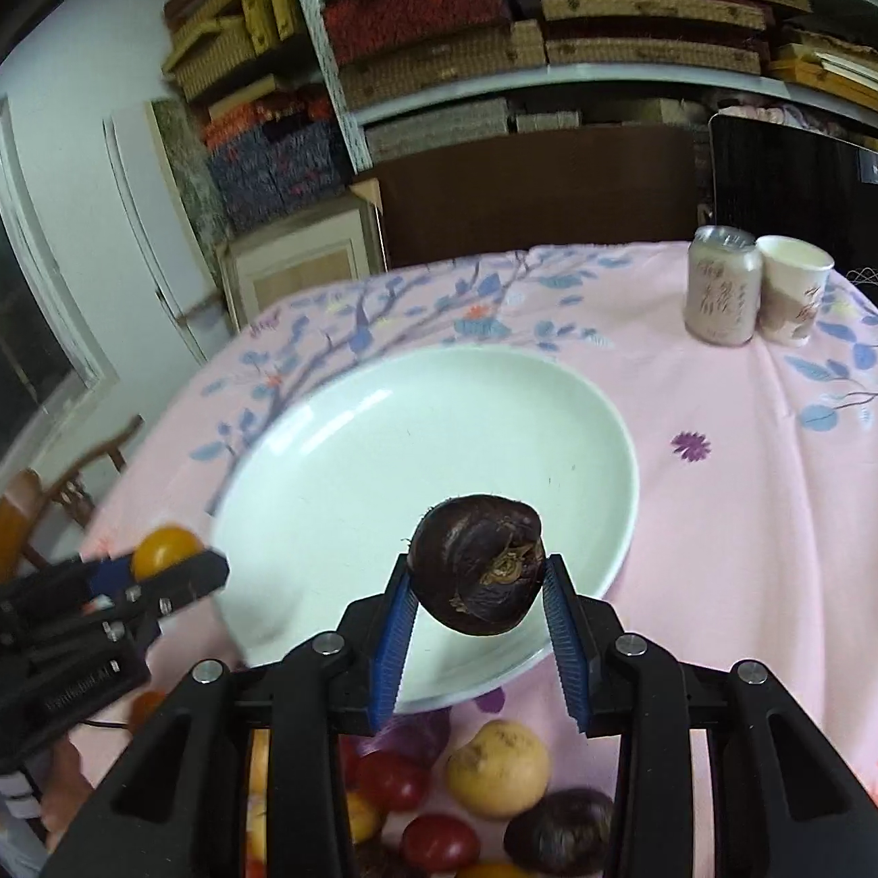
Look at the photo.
Input: Sweeping across the picture rightward, which of the paper cup or the dark brown wrinkled fruit at (477, 556) gets touched first?
Output: the dark brown wrinkled fruit
Input: For someone standing in front of the camera and facing it, is the paper cup to their right or left?
Output: left
Input: With +z pointing forward from the camera, does the dark brown wrinkled fruit at (477, 556) have the lesser z coordinate compared with the paper cup?
Output: yes
